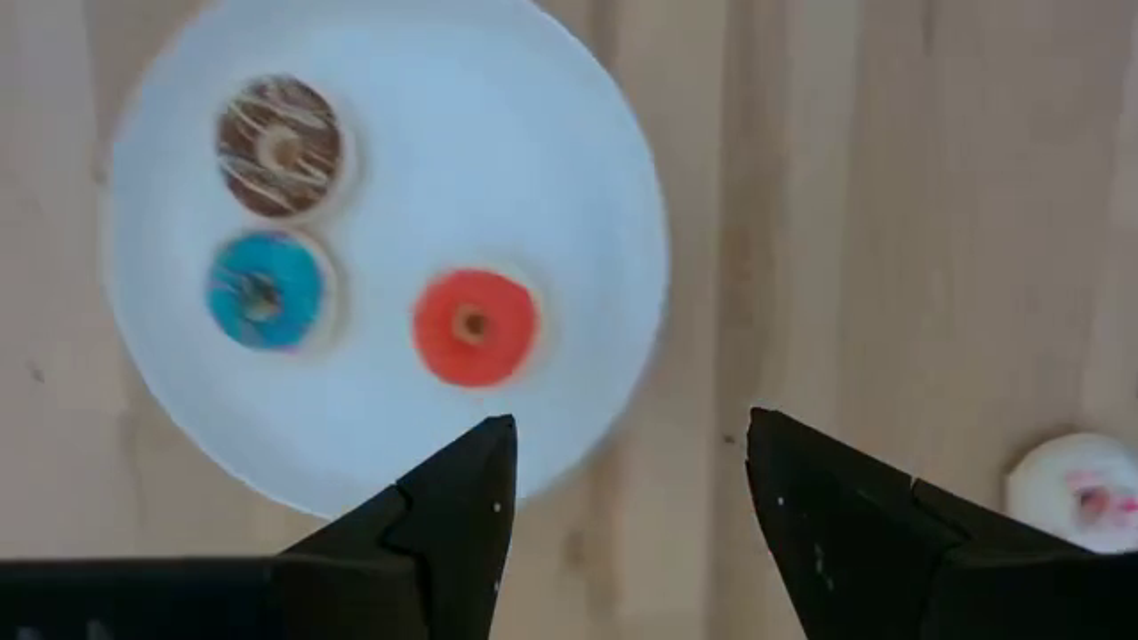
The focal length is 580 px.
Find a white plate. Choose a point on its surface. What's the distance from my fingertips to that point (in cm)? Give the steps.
Where the fingertips would meet: at (627, 425), depth ≈ 11.0 cm
White plate: at (587, 196), depth ≈ 20.1 cm
Forward = object depth - fingertip depth = 20.1 - 11.0 = 9.1 cm
Right of the fingertips ≈ -0.5 cm
Down from the fingertips ≈ -6.4 cm
Straight-line distance = √(forward² + right² + down²) = √(9.1² + (-0.5)² + (-6.4)²) = 11.1 cm
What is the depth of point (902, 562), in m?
0.062
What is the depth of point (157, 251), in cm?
21.0
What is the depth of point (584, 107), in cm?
19.2
